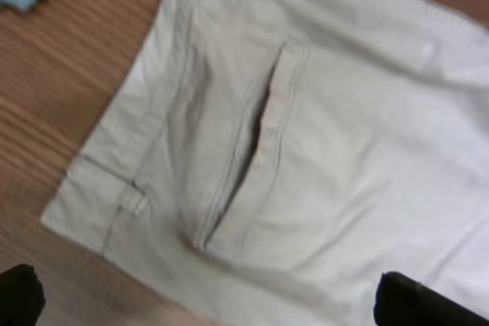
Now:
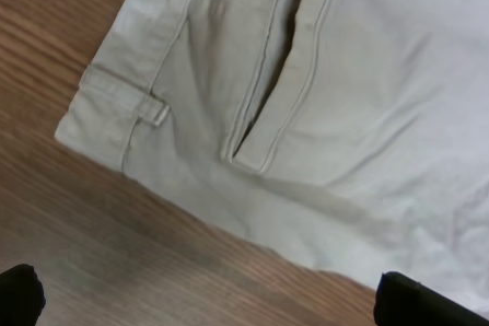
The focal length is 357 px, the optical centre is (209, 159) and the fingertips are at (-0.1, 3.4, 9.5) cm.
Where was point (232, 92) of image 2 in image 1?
[204, 187]
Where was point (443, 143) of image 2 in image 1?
[393, 231]
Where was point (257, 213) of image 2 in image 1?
[226, 297]
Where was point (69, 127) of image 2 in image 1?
[56, 212]
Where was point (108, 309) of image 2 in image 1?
out of view
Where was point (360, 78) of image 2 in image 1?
[318, 174]
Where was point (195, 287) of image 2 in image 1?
out of view
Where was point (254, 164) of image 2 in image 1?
[223, 253]
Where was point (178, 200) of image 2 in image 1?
[155, 284]
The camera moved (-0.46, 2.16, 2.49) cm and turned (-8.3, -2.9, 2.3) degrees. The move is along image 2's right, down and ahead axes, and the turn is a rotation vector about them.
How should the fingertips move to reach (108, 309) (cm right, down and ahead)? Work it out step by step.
Match in image 1: out of view, so can't triangulate
Depth by eye ≈ 23.2 cm
Right of the camera = (x - centre x) * depth / focal length = (108 - 209) * 23.2 / 357 = -6.6 cm
Down from the camera = (y - centre y) * depth / focal length = (309 - 159) * 23.2 / 357 = 9.7 cm
From the fingertips = (right, down, depth) - fingertips = (-6.6, 9.7, 23.2) - (-0.1, 3.4, 9.5) = (-6.5, 6.3, 13.7) cm
If I closed now, would that point be between the fingertips? no
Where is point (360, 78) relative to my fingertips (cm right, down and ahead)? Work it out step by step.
Match in image 1: (318, 174)
Lens distortion: small
Without the rotation = (318, 174) rotated by (8.3, 2.9, -2.3) degrees = (338, 117)
Shift in y = 117 - 78 = 39 px
Pixels from centre = 117 - 159 = -42 px
Depth = (focal length * move down - pixels from centre * move ahead) / shift = (357 * 2.16 - (-42) * 2.49) / 39 = (771.12 - (-104.58)) / 39 = 875.7 / 39 = 22.5 cm
Right of the camera = (x - centre x) * depth / focal length = (360 - 209) * 22.5 / 357 = 9.5 cm
Down from the camera = (y - centre y) * depth / focal length = (78 - 159) * 22.5 / 357 = -5.1 cm
From the fingertips = (right, down, depth) - fingertips = (9.5, -5.1, 22.5) - (-0.1, 3.4, 9.5) = (9.6, -8.5, 13.0) cm
If I closed now, would that point be between the fingertips? no
